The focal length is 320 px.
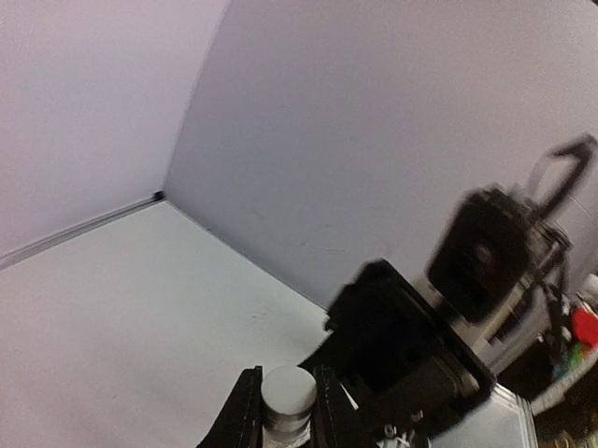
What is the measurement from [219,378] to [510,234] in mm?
515

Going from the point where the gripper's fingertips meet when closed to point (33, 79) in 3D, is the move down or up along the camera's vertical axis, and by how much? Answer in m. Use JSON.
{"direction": "up", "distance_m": 0.275}

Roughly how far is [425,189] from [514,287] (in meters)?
0.58

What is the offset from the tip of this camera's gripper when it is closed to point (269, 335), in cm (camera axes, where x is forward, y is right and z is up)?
(52.2, -4.4, -18.7)

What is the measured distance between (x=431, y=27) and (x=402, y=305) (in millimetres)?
613

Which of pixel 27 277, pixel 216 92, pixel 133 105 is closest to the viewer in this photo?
pixel 27 277

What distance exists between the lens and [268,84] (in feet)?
2.26

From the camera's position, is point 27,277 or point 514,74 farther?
point 514,74

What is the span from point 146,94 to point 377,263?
662 mm

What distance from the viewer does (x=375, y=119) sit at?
0.62 metres

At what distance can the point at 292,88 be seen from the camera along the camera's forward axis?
2.199 feet

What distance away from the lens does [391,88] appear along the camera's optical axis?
0.59m

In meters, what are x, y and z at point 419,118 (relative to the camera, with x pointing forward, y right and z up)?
(0.587, 0.259, 0.202)

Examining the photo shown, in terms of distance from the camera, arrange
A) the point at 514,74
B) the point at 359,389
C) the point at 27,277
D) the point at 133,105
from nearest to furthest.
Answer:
the point at 359,389
the point at 27,277
the point at 514,74
the point at 133,105

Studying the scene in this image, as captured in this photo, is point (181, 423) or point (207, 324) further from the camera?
point (207, 324)

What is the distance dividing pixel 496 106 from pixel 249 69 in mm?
555

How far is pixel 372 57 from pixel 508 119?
308 mm

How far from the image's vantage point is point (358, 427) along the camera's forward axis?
6.3 centimetres

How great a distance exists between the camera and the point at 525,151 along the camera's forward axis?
516 millimetres

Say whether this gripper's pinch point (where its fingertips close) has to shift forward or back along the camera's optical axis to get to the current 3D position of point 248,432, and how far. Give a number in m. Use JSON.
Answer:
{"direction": "back", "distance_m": 0.034}

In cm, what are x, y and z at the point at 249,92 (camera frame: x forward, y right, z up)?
(71.2, -9.8, 29.7)

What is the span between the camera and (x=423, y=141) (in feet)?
1.96

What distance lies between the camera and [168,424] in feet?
1.22

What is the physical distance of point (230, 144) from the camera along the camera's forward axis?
0.77 metres

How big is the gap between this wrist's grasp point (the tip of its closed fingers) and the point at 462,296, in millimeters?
70

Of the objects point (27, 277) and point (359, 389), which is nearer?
point (359, 389)

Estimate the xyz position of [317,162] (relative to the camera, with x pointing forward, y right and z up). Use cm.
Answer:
(69.8, 5.8, 12.3)
